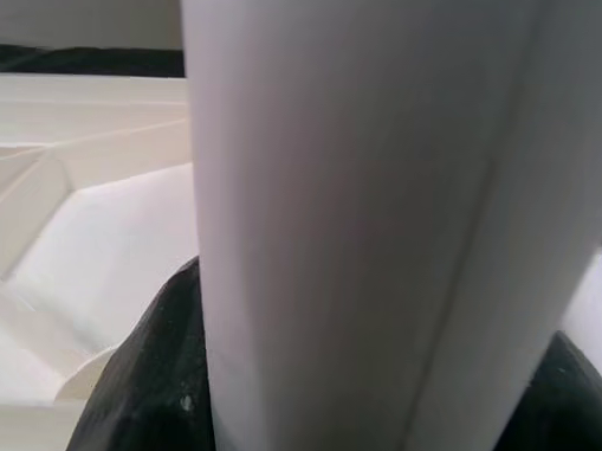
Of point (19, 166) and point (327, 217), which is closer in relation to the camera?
point (327, 217)

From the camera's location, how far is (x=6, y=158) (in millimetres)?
248

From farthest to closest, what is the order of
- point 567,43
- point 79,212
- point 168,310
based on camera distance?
point 79,212
point 168,310
point 567,43

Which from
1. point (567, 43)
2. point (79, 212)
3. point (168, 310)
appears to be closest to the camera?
point (567, 43)

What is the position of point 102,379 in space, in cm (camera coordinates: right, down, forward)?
(-2.6, 2.0, 6.2)

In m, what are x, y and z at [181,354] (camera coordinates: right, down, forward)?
(-0.015, 0.016, 0.060)

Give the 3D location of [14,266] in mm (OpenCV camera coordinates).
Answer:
(-118, 17, 191)

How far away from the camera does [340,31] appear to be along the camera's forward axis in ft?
0.14

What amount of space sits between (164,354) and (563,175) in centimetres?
5.0

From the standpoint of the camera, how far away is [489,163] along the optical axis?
4.6 cm

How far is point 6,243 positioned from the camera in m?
0.20

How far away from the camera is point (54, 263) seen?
191 mm

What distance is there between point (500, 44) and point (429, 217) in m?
0.02

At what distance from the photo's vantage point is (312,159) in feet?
0.15

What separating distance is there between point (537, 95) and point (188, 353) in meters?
0.05

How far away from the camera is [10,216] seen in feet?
0.71

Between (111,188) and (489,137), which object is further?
(111,188)

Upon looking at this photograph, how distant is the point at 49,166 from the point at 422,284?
0.25 meters

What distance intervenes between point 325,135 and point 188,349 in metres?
0.03

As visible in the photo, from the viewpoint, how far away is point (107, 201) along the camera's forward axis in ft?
0.76

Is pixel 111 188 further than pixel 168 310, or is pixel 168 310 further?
pixel 111 188

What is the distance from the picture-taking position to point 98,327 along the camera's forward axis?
0.527ft
